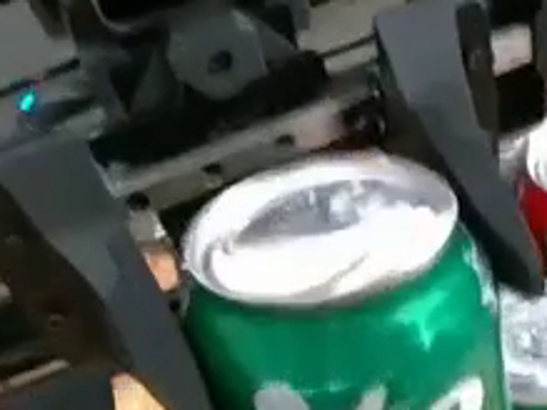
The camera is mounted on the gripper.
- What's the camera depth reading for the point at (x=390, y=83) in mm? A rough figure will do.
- 201 mm
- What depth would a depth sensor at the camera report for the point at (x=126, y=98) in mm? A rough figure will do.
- 222 mm
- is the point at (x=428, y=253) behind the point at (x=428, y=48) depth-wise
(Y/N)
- N
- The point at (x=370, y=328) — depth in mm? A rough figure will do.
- 142 mm
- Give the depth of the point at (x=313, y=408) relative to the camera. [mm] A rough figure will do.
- 145 mm
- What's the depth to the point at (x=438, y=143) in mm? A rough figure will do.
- 181 mm
